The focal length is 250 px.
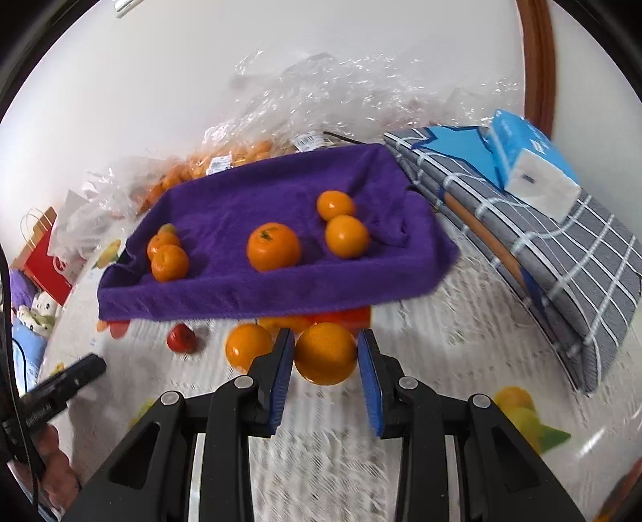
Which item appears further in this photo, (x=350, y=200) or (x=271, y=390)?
(x=350, y=200)

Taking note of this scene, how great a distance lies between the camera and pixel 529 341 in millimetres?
124

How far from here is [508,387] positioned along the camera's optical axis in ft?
0.364

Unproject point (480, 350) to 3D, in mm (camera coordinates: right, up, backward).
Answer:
(100, -50, -132)

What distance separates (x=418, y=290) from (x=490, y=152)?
0.244 metres

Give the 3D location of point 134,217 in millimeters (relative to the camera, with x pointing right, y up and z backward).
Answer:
(-335, 98, -328)

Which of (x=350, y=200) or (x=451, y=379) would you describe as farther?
(x=350, y=200)

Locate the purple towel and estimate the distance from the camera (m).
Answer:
(257, 293), 0.163 m

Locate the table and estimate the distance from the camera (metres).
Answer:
(421, 361), 0.138 metres

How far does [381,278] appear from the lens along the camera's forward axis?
15.3 cm

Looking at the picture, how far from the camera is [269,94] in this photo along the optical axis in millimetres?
341

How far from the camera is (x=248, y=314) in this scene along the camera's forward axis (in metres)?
0.176

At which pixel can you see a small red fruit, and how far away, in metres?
(182, 338), 0.157 metres

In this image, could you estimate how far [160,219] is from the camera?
0.288 m

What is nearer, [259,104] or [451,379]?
[451,379]

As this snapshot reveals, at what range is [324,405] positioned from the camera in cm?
13.1

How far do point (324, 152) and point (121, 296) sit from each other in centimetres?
28.4

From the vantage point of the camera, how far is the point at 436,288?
16.9 centimetres

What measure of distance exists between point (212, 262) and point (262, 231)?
0.079m

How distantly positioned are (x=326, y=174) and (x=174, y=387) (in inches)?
10.90
